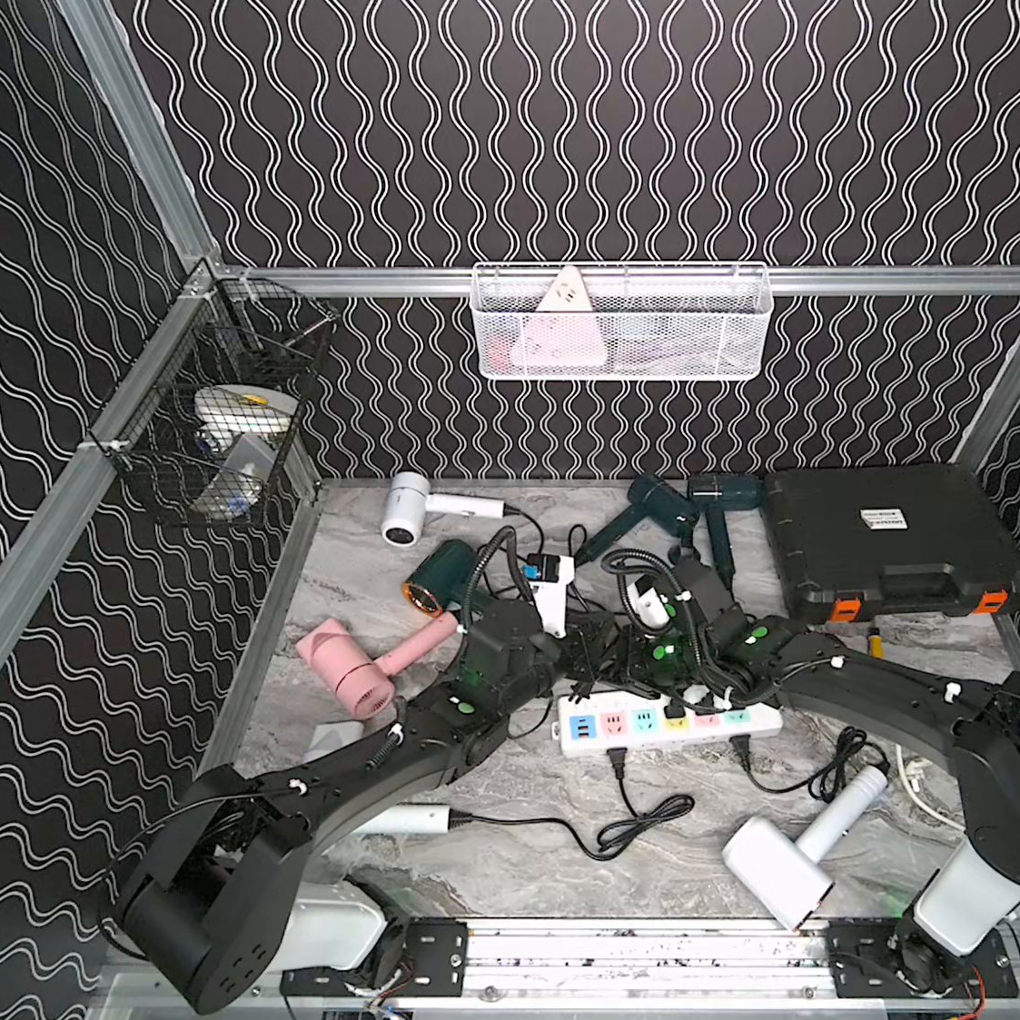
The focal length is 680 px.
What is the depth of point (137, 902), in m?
0.439
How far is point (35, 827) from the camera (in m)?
0.654
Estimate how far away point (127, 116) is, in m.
0.775
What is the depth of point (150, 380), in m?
0.788
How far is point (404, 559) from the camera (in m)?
1.124
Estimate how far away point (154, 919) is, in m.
0.432
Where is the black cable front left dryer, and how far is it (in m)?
(676, 807), 0.849 m
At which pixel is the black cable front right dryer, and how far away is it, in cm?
(825, 782), 87.7 cm
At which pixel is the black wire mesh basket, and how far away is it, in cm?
(212, 426), 83.1 cm
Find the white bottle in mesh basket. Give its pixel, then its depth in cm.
(232, 491), 84.1 cm
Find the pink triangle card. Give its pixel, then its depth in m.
(565, 325), 0.938 m
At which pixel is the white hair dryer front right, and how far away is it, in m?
(787, 872), 0.782 m
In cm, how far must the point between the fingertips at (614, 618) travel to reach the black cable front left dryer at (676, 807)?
25.1
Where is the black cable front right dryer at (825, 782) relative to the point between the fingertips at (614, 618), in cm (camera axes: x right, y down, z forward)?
27.4, 21.7, 4.6
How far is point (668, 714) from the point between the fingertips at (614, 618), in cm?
18.0
